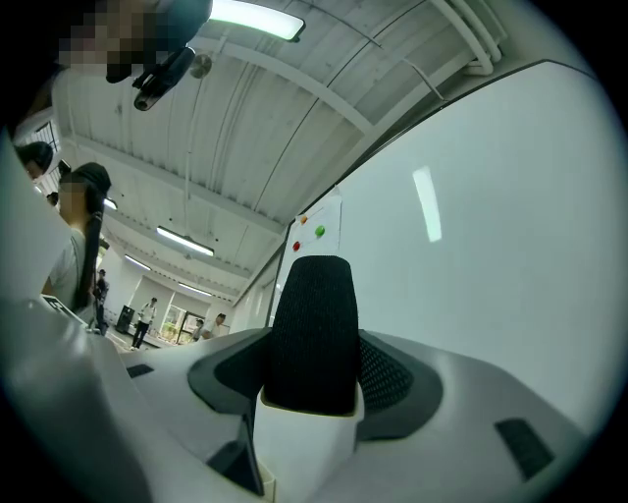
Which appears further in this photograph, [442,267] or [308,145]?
[308,145]

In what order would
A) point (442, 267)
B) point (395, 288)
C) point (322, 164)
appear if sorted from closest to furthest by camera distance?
point (442, 267) → point (395, 288) → point (322, 164)

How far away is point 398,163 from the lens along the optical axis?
10.09 inches

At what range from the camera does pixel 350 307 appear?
0.104 metres

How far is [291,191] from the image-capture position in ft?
5.812

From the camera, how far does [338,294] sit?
0.350 feet

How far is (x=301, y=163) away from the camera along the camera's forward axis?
4.841 ft

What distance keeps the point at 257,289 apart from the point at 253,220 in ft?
6.985

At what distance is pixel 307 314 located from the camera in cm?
9.8

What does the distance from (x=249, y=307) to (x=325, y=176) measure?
3339 millimetres

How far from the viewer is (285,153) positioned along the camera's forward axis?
54.87 inches

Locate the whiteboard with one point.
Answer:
(491, 227)

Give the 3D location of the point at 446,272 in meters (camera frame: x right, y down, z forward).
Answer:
(0.141, 0.019, 0.127)

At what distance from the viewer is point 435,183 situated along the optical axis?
177 mm

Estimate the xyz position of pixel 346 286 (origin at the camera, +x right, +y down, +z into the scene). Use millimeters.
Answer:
(24, 24, 111)

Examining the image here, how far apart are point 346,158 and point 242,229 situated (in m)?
1.982

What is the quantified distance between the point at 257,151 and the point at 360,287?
70.80 inches

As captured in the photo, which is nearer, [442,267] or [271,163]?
[442,267]
